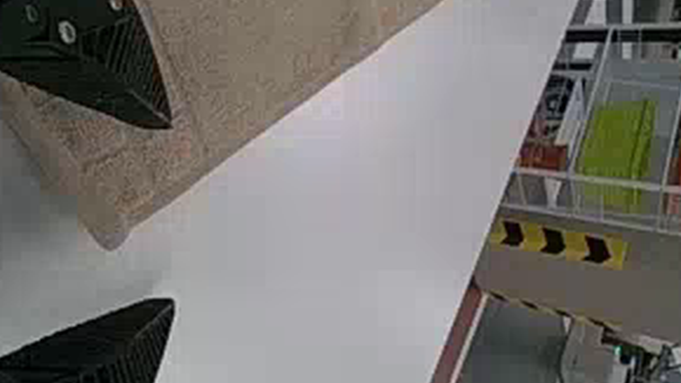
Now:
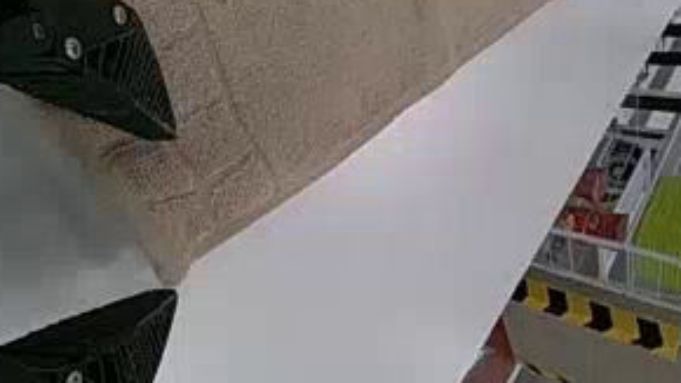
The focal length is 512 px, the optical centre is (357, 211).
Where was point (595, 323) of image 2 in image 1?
[549, 247]
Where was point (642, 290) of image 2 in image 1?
[587, 211]
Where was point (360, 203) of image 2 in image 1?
[370, 184]
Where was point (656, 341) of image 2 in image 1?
[604, 255]
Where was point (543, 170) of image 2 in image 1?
[500, 128]
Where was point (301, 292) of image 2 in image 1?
[338, 262]
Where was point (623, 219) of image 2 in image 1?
[564, 150]
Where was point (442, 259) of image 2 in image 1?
[433, 217]
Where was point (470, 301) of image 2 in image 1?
[457, 247]
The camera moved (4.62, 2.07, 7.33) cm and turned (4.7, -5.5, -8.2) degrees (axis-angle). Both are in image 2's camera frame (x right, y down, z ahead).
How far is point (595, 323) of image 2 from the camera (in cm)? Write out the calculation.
Same point in image 1: (549, 247)
Lens distortion: small
Corrected for the turn = (549, 247) rotated by (-4.7, 5.5, 8.2) degrees = (599, 324)
Shift in x = 599 − 595 = 4 px, too small to triangulate
Depth ≈ 217.9 cm
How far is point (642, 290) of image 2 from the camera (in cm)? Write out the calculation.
Same point in image 1: (587, 211)
Lens distortion: small
Corrected for the turn = (587, 211) rotated by (-4.7, 5.5, 8.2) degrees = (645, 292)
Shift in x = 645 − 642 = 3 px, too small to triangulate
Depth ≈ 169.2 cm
